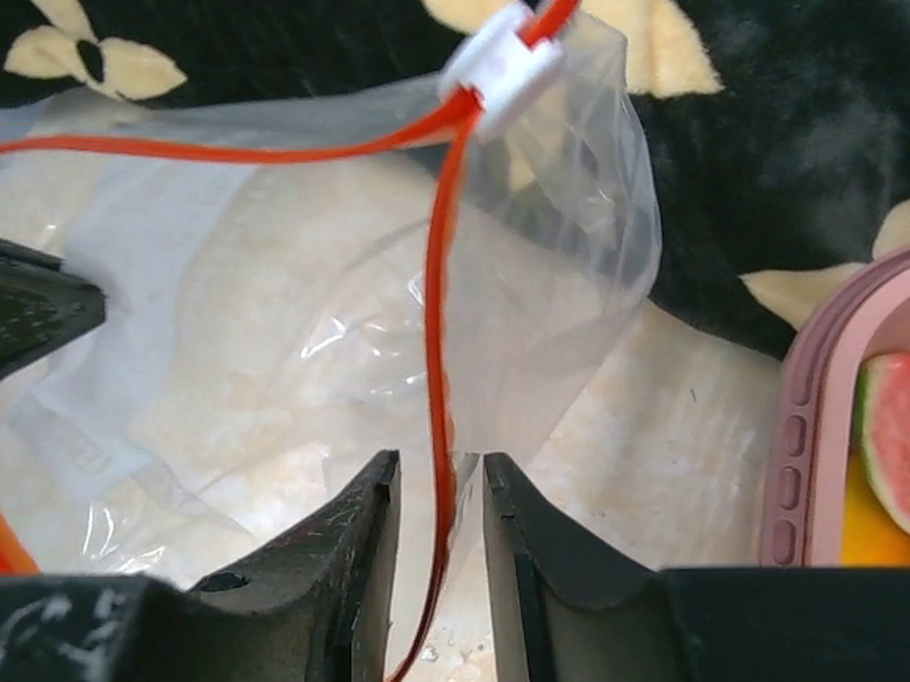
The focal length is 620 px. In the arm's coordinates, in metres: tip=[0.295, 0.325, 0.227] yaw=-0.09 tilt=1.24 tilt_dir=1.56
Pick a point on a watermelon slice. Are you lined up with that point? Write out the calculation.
Watermelon slice: at (909, 391)
Spot straight below the gripper: (525, 549)
Gap right in the picture ≈ 0.149 m
Gap up in the picture ≈ 0.041 m
Picture right, in the arm's axes = (cos(yaw), sin(yaw)) = (cos(-0.09), sin(-0.09)) = (0.996, -0.090)
Picture up, in the arm's axes = (-sin(yaw), cos(yaw)) = (0.090, 0.996)
Move = gap right · picture right + gap up · picture up = 0.149 · (0.996, -0.090) + 0.041 · (0.090, 0.996) = (0.152, 0.027) m
Target = tip + move = (0.295, 0.325) + (0.152, 0.027) = (0.447, 0.352) m
Distance to move = √(0.152² + 0.027²) = 0.154 m
Lined up (within 0.02 m)? 0.154 ≥ 0.02, so no
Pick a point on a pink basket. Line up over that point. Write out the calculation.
Pink basket: at (899, 306)
Spot straight below the gripper: (525, 549)
Gap right in the picture ≈ 0.126 m
Gap up in the picture ≈ 0.050 m
Picture right, in the arm's axes = (cos(yaw), sin(yaw)) = (cos(-0.09), sin(-0.09)) = (0.996, -0.090)
Picture up, in the arm's axes = (-sin(yaw), cos(yaw)) = (0.090, 0.996)
Move = gap right · picture right + gap up · picture up = 0.126 · (0.996, -0.090) + 0.050 · (0.090, 0.996) = (0.130, 0.038) m
Target = tip + move = (0.295, 0.325) + (0.130, 0.038) = (0.425, 0.363) m
Distance to move = √(0.130² + 0.038²) = 0.135 m
Already lined up (within 0.02 m)? 0.135 ≥ 0.02, so no
